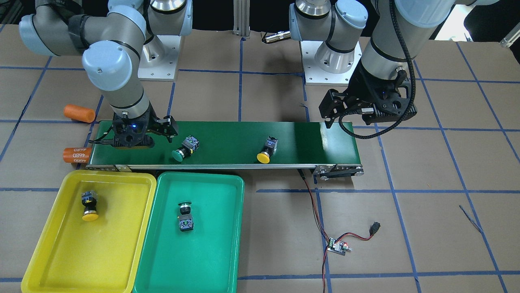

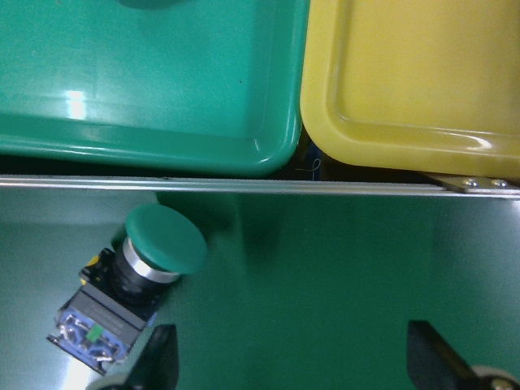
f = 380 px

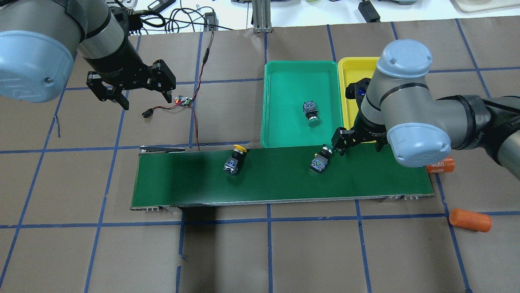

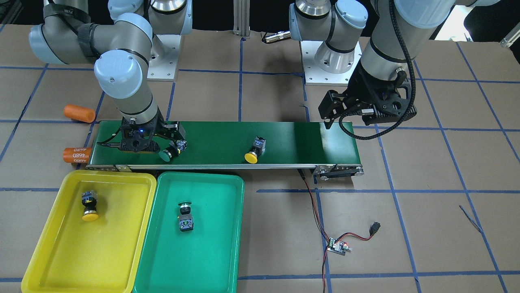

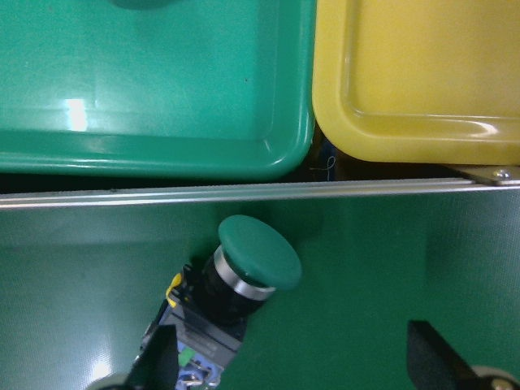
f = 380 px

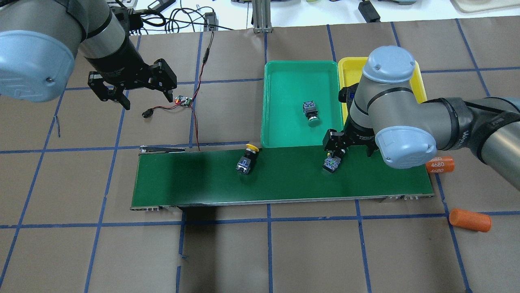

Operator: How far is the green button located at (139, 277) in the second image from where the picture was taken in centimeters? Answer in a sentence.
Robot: It's roughly 16.4 cm from the lens.
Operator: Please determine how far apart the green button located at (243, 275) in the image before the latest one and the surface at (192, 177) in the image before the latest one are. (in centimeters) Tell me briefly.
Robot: Just about 7.5 cm.
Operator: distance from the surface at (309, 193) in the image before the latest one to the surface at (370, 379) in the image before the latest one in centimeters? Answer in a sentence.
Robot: I'd say 10.5 cm.
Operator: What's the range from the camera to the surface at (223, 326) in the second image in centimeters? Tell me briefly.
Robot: 19.8 cm.
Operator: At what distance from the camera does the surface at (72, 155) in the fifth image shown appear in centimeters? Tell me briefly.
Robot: Maybe 20.9 cm.
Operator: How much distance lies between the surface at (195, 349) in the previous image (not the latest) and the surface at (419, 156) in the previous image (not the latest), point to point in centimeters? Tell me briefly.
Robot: approx 14.8 cm
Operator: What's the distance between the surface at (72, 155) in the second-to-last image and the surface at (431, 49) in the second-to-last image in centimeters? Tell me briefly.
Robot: About 21.3 cm, straight-line.
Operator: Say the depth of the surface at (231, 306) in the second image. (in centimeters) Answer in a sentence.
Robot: The depth is 19.6 cm.
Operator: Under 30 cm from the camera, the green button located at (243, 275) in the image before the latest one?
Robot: yes
